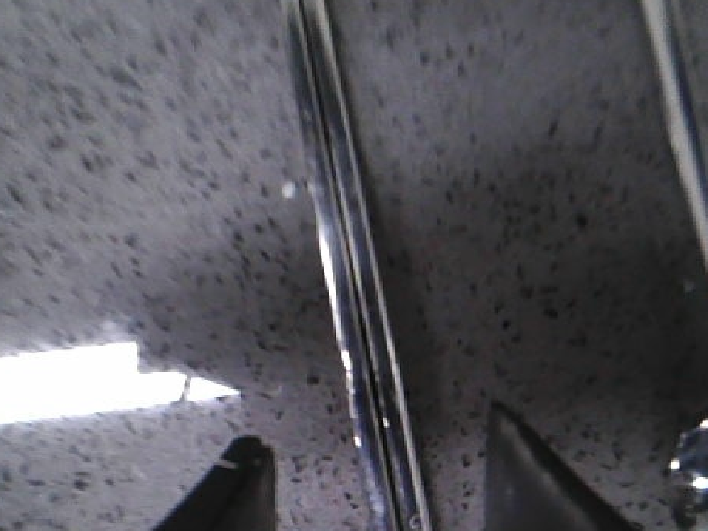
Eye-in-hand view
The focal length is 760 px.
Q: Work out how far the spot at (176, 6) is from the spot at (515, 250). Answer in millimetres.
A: 86
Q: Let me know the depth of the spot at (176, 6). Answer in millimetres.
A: 156
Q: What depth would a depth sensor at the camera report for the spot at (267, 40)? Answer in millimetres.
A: 157
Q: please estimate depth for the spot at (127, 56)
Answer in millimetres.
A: 157
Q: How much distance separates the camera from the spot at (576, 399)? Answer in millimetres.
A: 166
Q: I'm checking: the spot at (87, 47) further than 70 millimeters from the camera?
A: Yes
